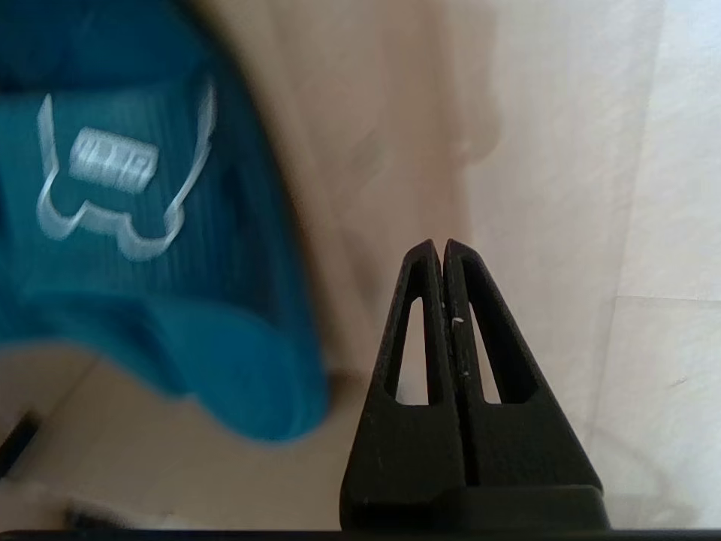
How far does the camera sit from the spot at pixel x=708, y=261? 21.0 cm
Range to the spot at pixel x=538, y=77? 18.6 cm
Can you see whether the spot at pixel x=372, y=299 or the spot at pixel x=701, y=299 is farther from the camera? The spot at pixel x=372, y=299
